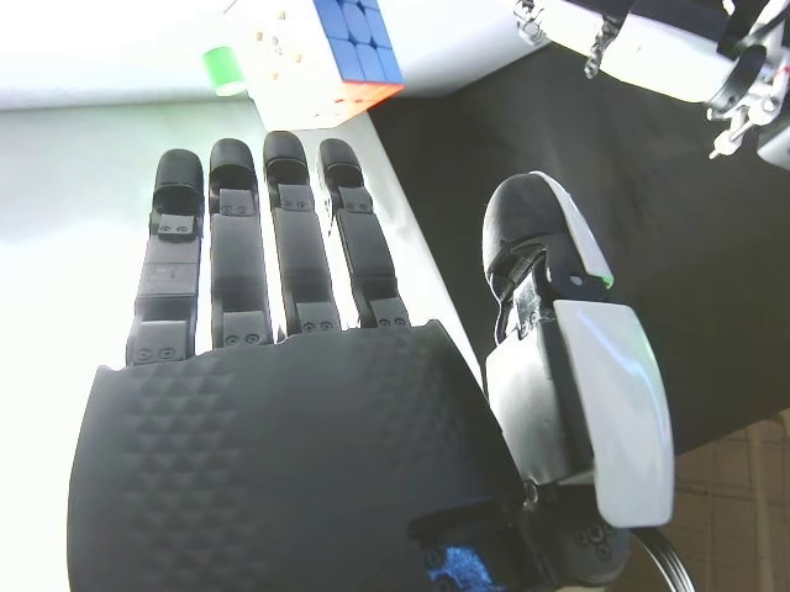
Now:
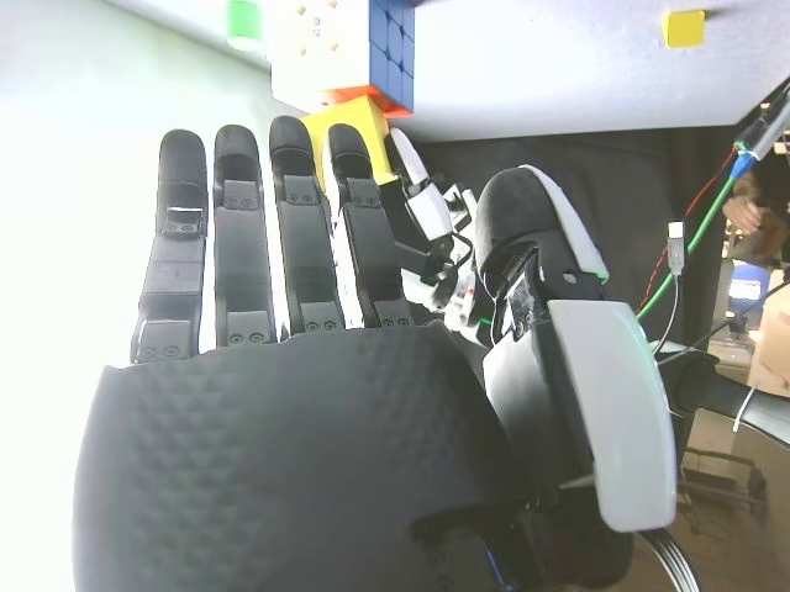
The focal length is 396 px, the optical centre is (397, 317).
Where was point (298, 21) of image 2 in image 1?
[260, 48]
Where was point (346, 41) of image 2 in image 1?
[307, 47]
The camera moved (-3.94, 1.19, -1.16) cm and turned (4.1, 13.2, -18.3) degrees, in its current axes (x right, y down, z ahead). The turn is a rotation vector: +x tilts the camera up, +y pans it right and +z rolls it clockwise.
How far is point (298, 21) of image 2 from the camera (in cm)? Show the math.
Match in image 1: (260, 48)
Lens distortion: too large to triangulate
Depth by eye ≈ 42.5 cm
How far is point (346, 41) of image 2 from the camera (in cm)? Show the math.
Match in image 1: (307, 47)
Lens distortion: too large to triangulate
Depth by eye ≈ 39.7 cm
